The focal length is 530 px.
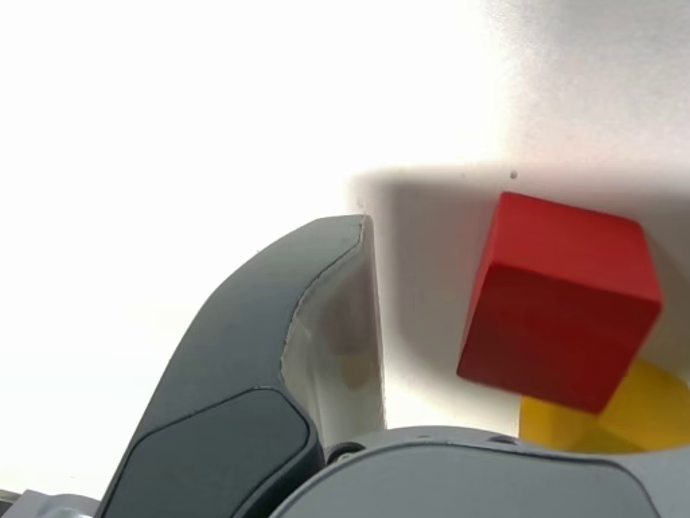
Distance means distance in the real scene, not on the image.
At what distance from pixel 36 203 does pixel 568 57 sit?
199mm

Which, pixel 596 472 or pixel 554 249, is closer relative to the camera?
pixel 596 472

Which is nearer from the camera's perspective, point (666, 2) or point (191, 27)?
point (666, 2)

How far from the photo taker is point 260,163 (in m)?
0.17

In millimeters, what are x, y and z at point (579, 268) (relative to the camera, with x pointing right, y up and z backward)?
(52, -2, -115)

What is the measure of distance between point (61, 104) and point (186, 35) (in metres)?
0.06

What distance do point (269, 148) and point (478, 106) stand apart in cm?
6.5

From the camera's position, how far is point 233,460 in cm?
6.7

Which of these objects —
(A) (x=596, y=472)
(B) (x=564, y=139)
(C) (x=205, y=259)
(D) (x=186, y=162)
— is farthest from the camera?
(C) (x=205, y=259)

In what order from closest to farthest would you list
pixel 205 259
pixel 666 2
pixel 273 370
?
pixel 273 370 < pixel 666 2 < pixel 205 259

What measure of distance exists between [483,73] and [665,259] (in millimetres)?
73

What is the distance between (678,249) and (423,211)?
0.07m

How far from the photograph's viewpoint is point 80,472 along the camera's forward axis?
33.2 cm

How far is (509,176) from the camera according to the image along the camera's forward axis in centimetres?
14.7

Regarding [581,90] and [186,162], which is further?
[186,162]

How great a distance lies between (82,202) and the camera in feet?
0.67

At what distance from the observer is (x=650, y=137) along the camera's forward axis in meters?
0.13

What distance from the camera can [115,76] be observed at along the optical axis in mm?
169

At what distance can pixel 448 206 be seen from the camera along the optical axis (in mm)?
157

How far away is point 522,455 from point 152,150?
0.528 feet

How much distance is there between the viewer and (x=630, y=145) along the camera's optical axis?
13.2 cm

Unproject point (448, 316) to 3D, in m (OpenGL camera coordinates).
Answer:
(0.036, -0.020, -0.179)

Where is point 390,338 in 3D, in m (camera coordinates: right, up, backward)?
(0.017, -0.029, -0.194)
